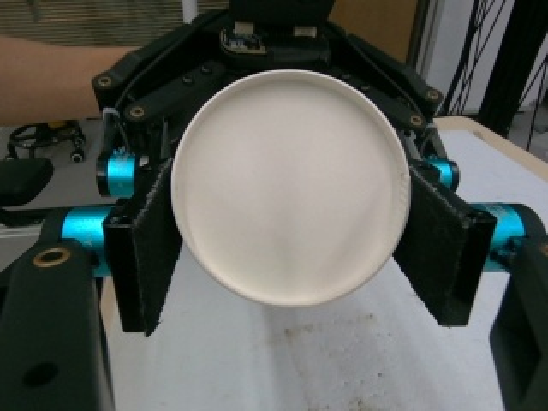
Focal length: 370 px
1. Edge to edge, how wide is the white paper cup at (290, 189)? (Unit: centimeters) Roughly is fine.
approx. 6 centimeters
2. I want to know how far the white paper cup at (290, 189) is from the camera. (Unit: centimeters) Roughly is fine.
approx. 9 centimeters
